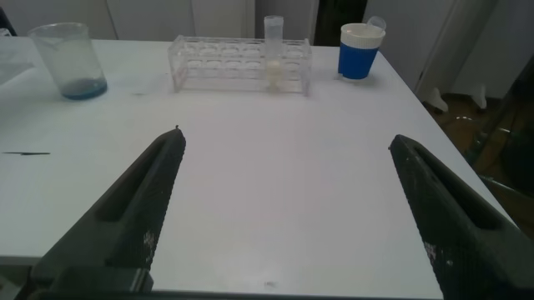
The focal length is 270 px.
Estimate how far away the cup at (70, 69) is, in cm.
41.4
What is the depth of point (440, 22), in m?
1.361
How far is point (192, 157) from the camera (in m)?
0.353
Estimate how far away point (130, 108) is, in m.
0.437
